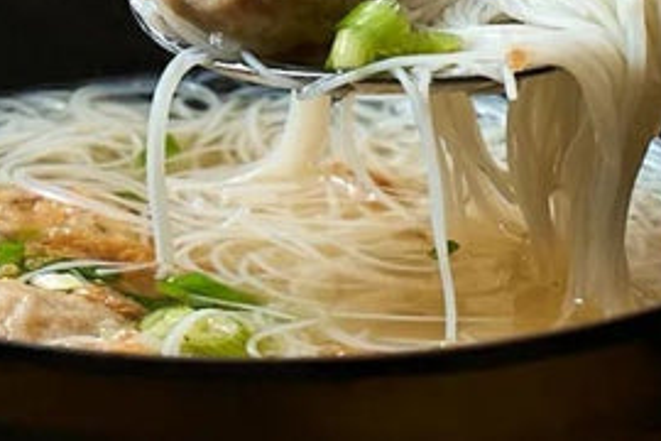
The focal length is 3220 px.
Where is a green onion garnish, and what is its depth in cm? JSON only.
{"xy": [383, 35], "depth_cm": 46.1}
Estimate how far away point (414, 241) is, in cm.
51.3
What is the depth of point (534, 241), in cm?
49.9
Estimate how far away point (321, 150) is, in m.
0.541
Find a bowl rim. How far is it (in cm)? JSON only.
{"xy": [157, 363], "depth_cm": 38.0}
